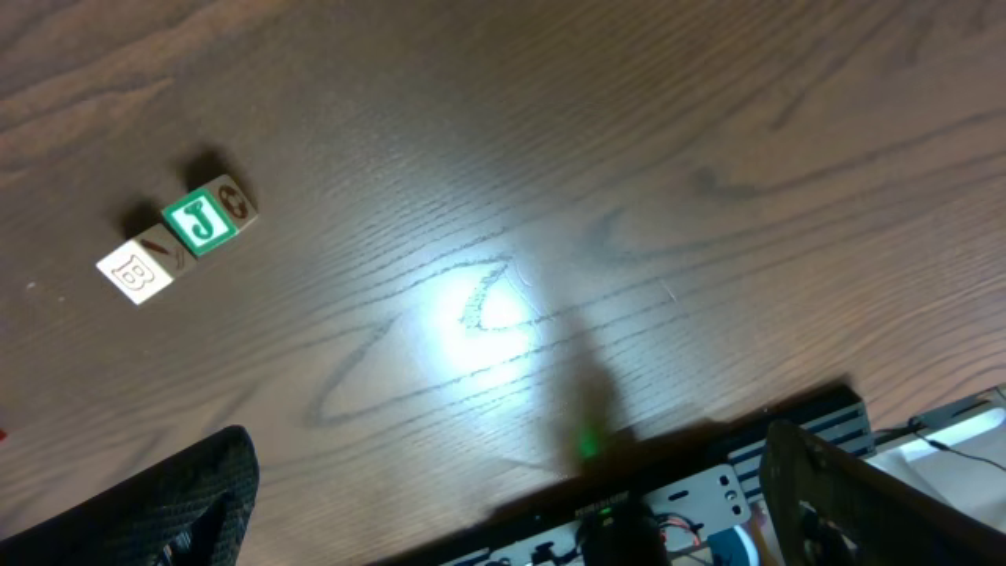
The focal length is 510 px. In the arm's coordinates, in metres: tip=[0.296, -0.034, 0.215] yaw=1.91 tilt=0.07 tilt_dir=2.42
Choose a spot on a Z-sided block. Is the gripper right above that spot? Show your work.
Z-sided block: pixel (151, 260)
Going straight down, the gripper lands at: (477, 193)
Offset right in the image ≈ -0.183 m
Offset up in the image ≈ -0.029 m
Image right, in the arm's axes = (cos(yaw), sin(yaw)) = (cos(1.91), sin(1.91)) = (-0.333, 0.943)
Image up, in the arm's axes = (-sin(yaw), cos(yaw)) = (-0.943, -0.333)
Move = offset right · image right + offset up · image up = -0.183 · (-0.333, 0.943) + (-0.029) · (-0.943, -0.333) = (0.088, -0.163) m
New position = tip + move = (0.296, -0.034) + (0.088, -0.163) = (0.384, -0.197) m
Distance to move = √(0.088² + (-0.163)²) = 0.185 m
Lined up (within 0.02 m)? 0.185 ≥ 0.02, so no
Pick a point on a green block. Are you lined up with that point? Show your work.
Green block: pixel (197, 219)
Going straight down, the gripper lands at: (477, 193)
Offset right in the image ≈ -0.153 m
Offset up in the image ≈ -0.006 m
Image right, in the arm's axes = (cos(yaw), sin(yaw)) = (cos(1.91), sin(1.91)) = (-0.333, 0.943)
Image up, in the arm's axes = (-sin(yaw), cos(yaw)) = (-0.943, -0.333)
Move = offset right · image right + offset up · image up = -0.153 · (-0.333, 0.943) + (-0.006) · (-0.943, -0.333) = (0.057, -0.142) m
New position = tip + move = (0.296, -0.034) + (0.057, -0.142) = (0.353, -0.176) m
Distance to move = √(0.057² + (-0.142)²) = 0.153 m
Lined up (within 0.02 m)? 0.153 ≥ 0.02, so no
